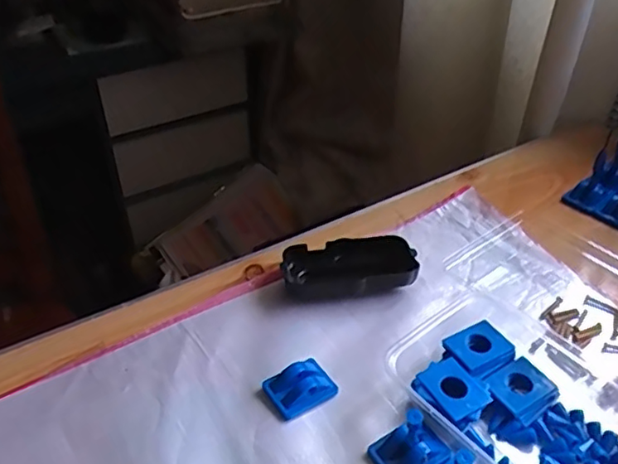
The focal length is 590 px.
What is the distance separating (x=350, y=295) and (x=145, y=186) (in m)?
0.856

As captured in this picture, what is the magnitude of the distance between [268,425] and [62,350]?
0.561ft

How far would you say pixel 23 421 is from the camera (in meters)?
0.392

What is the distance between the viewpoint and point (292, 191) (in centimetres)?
129.4

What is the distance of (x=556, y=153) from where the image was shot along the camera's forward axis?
2.212 feet

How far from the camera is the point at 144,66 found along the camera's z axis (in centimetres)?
107.2

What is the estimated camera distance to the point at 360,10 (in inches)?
47.96

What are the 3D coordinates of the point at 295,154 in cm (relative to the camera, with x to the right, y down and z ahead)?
(-3.0, -17.2, 130.8)

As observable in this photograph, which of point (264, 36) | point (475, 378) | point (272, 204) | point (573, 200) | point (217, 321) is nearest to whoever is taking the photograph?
point (475, 378)

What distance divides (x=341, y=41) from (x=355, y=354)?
3.068 feet

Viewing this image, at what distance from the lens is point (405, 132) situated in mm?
1007

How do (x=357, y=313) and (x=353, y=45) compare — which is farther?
(x=353, y=45)

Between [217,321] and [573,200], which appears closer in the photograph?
[217,321]

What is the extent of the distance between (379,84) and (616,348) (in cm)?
90.0

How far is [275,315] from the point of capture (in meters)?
0.471

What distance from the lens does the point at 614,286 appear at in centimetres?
50.4

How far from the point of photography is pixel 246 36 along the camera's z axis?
1.144 m

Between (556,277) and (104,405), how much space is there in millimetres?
378

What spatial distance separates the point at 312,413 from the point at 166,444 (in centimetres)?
9.7

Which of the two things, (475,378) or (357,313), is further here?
(357,313)

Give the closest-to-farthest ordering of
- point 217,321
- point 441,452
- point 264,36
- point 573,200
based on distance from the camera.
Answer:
1. point 441,452
2. point 217,321
3. point 573,200
4. point 264,36

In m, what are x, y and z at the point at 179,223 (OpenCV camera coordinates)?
(-0.280, -0.019, 1.271)

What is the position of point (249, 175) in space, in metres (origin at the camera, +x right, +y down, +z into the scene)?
(-0.130, -0.125, 1.293)
